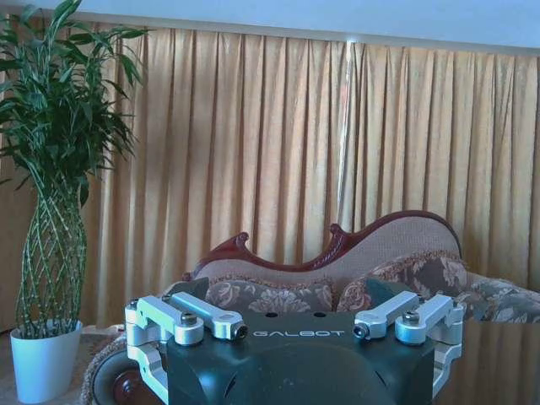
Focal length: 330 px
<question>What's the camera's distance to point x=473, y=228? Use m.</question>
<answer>Around 2.673 meters.</answer>
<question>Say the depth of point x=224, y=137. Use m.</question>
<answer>2.537 meters.</answer>
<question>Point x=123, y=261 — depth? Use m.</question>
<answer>2.495 meters from the camera.</answer>
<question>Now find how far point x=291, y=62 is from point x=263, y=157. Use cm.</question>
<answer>Best guess: 76.9 centimeters.</answer>
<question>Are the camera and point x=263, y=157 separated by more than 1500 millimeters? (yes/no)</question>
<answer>yes</answer>
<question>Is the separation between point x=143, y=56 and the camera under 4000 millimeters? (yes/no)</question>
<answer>yes</answer>
